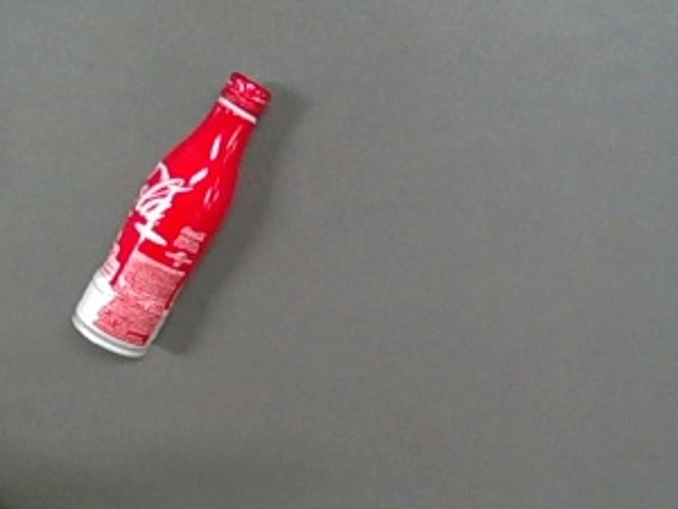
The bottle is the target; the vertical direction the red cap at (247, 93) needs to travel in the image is down.
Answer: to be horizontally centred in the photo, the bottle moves right.
